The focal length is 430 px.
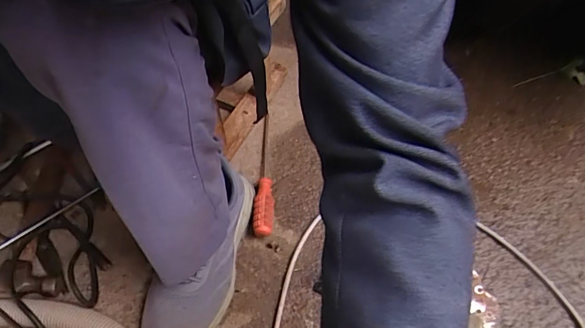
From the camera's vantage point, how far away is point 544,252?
0.608m

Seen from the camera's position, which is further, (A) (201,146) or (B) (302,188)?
(B) (302,188)

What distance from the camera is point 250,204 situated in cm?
64.0

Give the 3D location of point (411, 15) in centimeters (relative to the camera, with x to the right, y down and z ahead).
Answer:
(6.6, -8.3, 23.9)

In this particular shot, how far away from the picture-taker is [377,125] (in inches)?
10.06

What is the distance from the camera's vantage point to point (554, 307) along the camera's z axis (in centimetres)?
56.2

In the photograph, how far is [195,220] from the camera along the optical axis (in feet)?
1.419

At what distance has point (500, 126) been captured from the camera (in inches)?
27.96

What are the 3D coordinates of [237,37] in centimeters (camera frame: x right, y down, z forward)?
(-6.4, -14.6, 49.7)

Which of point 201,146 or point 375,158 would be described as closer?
point 375,158

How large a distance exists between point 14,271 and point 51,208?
0.376 ft

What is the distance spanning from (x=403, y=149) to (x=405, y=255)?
0.207 feet

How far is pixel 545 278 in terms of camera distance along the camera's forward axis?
58.1 centimetres

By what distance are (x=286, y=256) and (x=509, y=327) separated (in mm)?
306

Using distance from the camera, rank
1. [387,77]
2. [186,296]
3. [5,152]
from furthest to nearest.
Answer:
[5,152], [186,296], [387,77]

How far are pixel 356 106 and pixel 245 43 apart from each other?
0.293m

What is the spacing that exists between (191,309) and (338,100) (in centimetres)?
37.0

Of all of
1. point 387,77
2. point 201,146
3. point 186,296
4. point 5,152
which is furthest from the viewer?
point 5,152

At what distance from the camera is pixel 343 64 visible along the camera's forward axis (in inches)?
9.92

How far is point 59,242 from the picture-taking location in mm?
627

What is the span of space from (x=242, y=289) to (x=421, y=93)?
426 millimetres

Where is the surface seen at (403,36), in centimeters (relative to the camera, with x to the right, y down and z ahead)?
(6.2, -7.2, 24.1)

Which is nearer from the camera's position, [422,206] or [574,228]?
[422,206]
